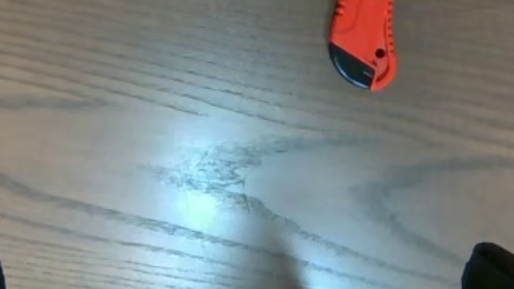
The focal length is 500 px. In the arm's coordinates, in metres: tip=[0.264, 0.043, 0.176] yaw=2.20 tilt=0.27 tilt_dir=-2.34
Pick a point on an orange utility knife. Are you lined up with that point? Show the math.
Orange utility knife: at (362, 36)
Where the gripper would land: (240, 90)
Error right in the image ≈ 0.062 m
Error up in the image ≈ 0.033 m
Image right, in the arm's axes = (cos(yaw), sin(yaw)) = (cos(2.20), sin(2.20)) = (-0.589, 0.808)
Image up, in the arm's axes = (-sin(yaw), cos(yaw)) = (-0.808, -0.589)
Move = error right × image right + error up × image up = 0.062 × (-0.589, 0.808) + 0.033 × (-0.808, -0.589) = (-0.063, 0.031) m
Goal = tip + move = (0.264, 0.043) + (-0.063, 0.031) = (0.201, 0.074) m
Length of the move = √((-0.063)² + 0.031²) = 0.070 m
Lined up (within 0.02 m)? 0.070 ≥ 0.02, so no
